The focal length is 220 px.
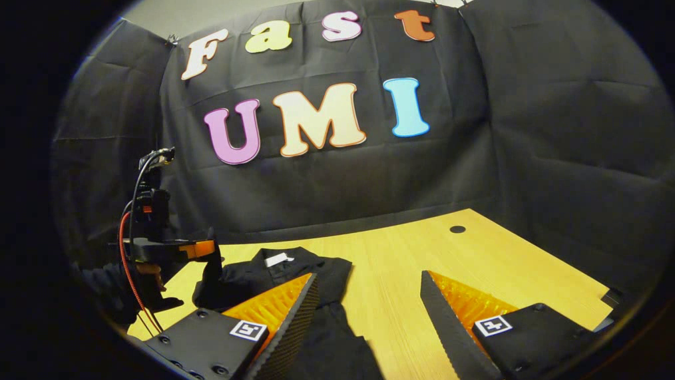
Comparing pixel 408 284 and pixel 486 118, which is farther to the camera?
pixel 486 118

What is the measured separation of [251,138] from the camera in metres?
0.87

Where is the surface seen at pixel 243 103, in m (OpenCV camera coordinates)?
(-0.421, -0.430, 0.835)

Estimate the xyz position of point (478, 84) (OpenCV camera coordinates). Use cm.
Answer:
(66.7, -60.0, 79.3)

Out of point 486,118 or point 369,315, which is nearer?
point 369,315

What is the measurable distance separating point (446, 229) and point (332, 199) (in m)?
0.49

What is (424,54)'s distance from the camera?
0.79 m

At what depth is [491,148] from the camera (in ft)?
2.85

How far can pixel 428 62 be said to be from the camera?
792 mm

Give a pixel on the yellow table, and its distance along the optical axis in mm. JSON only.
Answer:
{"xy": [407, 268], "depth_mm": 475}

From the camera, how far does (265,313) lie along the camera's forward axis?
0.09 meters

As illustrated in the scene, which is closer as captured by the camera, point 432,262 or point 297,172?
point 432,262

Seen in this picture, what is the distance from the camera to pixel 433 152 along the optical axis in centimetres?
88.6

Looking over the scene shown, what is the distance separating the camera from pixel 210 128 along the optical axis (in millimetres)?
849

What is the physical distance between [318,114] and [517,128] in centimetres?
88.6

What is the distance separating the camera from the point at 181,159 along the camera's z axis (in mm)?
868

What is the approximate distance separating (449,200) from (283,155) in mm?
792

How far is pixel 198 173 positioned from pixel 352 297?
3.004 feet
